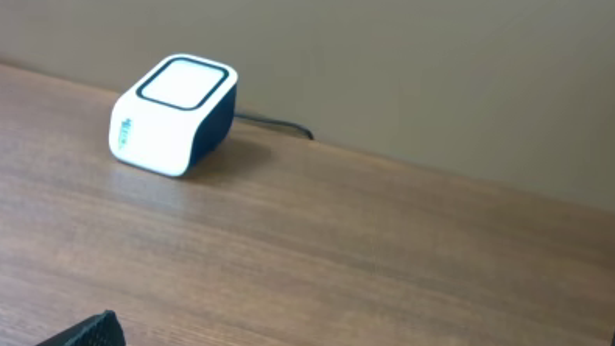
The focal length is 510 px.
**How far does the spot at pixel (612,19) sit from the spot at pixel (609,125)? Use inches. Roughly is fine. Digits only.**
5

**Which one is more distant from the lens: the spot at pixel (427,217) or the spot at pixel (95,233)?**
spot at pixel (427,217)

**checking depth order, the spot at pixel (97,217) or the spot at pixel (176,340) nearer the camera?**
spot at pixel (176,340)

**How much distance separates the camera from the spot at pixel (609,125)? Use inches. Roughly is fine. Digits only.**
22

**Tell me the distance between the camera and the spot at pixel (612,19). Use inches. Roughly is fine. Digits only.**
20

**Does the gap between the lens and the spot at pixel (207,289) exceed 40 inches? True or false?**
false

